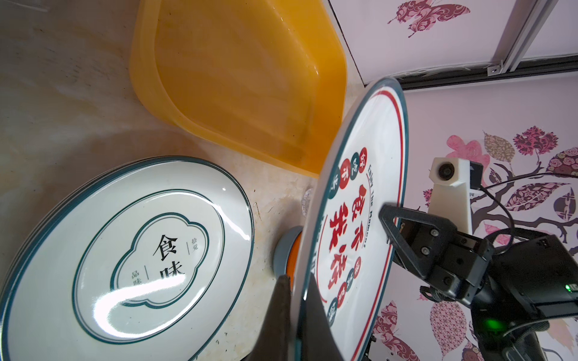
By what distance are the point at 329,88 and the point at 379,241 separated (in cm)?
32.2

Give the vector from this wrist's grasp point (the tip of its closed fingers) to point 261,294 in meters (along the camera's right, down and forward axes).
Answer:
(-0.053, 0.152, 0.263)

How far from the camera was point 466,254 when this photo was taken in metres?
0.201

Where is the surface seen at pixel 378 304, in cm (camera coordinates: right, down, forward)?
(9.9, 14.2, 23.1)

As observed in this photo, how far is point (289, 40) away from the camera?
35.9 centimetres

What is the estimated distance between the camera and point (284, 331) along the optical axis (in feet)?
0.205

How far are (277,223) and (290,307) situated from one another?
311 mm

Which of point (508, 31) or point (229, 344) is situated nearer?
point (229, 344)

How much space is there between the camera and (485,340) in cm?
24.5

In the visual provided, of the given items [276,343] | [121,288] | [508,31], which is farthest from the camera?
[508,31]

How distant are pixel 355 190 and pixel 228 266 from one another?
0.648ft

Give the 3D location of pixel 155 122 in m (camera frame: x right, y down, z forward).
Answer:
(-0.134, -0.045, 0.199)

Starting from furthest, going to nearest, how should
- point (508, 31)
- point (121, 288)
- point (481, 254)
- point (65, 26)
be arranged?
1. point (508, 31)
2. point (481, 254)
3. point (121, 288)
4. point (65, 26)

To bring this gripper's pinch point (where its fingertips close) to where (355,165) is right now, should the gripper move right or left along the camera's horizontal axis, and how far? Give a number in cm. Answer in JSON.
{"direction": "right", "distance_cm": 4.7}

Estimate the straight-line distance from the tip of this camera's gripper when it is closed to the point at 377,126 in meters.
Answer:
0.123

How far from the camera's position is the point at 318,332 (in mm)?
62

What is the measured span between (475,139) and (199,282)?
85.8 centimetres

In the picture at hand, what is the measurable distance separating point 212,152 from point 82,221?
0.439ft

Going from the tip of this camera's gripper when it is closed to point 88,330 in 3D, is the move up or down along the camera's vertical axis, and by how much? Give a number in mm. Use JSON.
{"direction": "down", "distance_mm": 62}

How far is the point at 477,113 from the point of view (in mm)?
669

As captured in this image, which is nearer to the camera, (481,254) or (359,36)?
(481,254)

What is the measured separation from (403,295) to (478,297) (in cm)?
54.9

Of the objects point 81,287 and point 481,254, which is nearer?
point 81,287

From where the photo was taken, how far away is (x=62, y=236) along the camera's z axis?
131mm

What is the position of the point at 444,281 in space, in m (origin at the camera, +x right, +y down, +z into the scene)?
(0.151, 0.101, 0.200)

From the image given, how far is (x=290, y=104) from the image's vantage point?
15.03 inches

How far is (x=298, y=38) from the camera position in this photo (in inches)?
14.58
